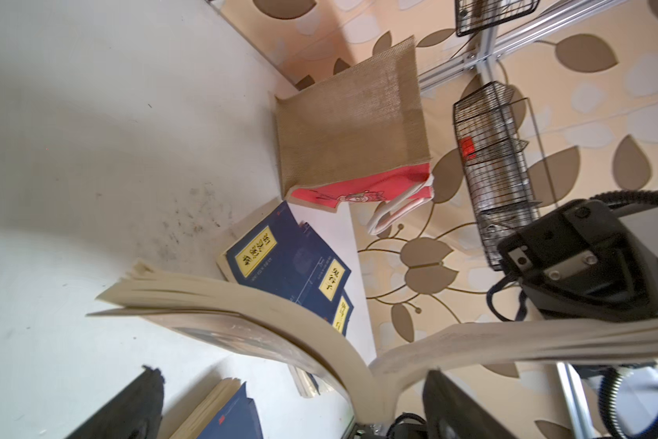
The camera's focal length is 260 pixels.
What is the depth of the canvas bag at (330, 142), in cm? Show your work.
Physical size: about 23.7 cm
Edges: (279, 150), (425, 130)
Apparent size = sqrt((425 - 279)^2 + (150 - 130)^2) = 147 px
Depth = focal length * physical size / apparent size = 260 * 23.7 / 147 = 41.9 cm
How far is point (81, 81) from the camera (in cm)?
22.7
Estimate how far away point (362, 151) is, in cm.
41.4
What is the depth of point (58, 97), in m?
0.209
